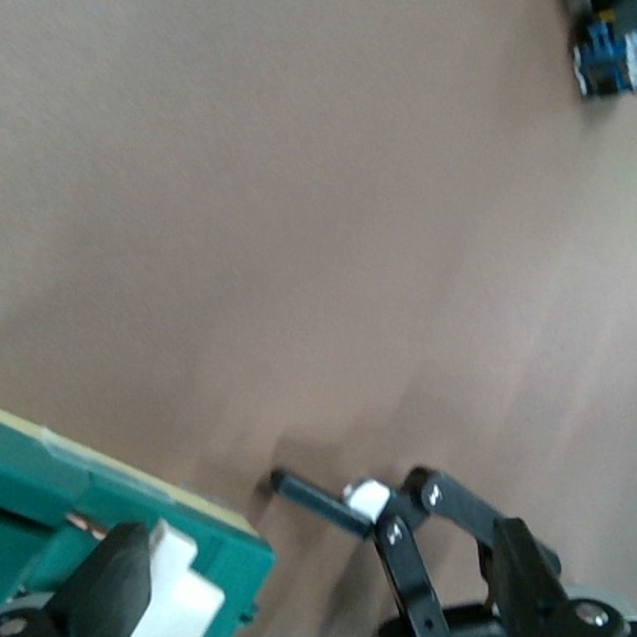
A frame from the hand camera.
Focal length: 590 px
How far should the hand move laterally to line up with the switch at (40, 542)? (in millimetres) No need to be exact. Don't use digits.
left: sixty-three millimetres
Lateral offset direction of the green push button at (616, 35) relative to the TCP: left or right?
right
How deep is the green push button at (616, 35) relative to the fingertips, in the gripper's pointing direction? (in millimetres) No need to be exact. Don't use digits.
one hundred sixteen millimetres
Based on the wrist camera, what up or down move of the end effector aligns it with the green push button at (616, 35)? (in millimetres) No need to be exact. Don't use digits.
up: one hundred seventy-three millimetres
